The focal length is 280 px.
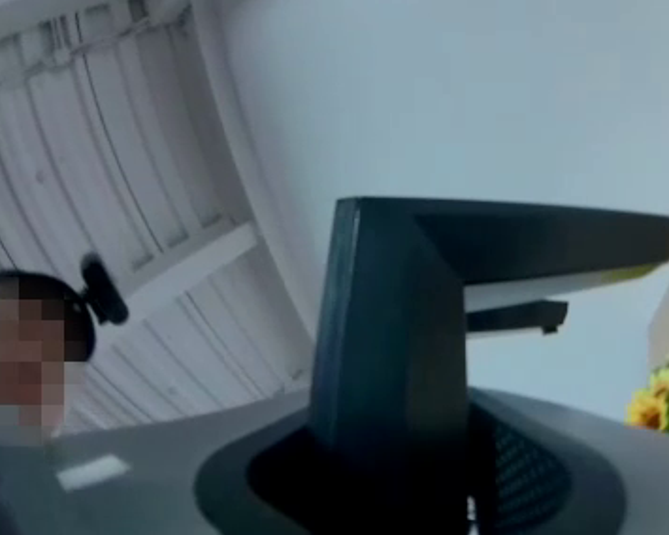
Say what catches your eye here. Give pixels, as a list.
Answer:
- black slab [387,366]

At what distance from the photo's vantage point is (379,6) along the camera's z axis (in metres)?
0.613

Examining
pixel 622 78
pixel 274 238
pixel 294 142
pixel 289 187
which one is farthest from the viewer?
pixel 274 238

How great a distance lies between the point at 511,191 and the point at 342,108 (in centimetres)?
63.4

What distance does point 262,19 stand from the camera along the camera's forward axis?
3.009 feet

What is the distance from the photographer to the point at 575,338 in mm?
735

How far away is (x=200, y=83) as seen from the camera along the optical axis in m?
1.250

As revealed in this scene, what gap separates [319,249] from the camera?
153.1cm

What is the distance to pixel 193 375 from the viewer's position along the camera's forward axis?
6.355 ft

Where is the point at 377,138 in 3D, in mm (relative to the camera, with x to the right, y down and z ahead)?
(131, -431, 888)

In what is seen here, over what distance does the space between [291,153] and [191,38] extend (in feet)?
2.676

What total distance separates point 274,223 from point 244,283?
629 millimetres

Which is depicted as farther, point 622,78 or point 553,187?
point 553,187

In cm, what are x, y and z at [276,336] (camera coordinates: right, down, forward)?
(-49.2, 56.4, 238.2)

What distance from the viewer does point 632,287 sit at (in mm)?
503

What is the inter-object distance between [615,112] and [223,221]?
1.942m

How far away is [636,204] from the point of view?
42.0cm

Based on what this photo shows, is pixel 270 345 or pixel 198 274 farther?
pixel 270 345
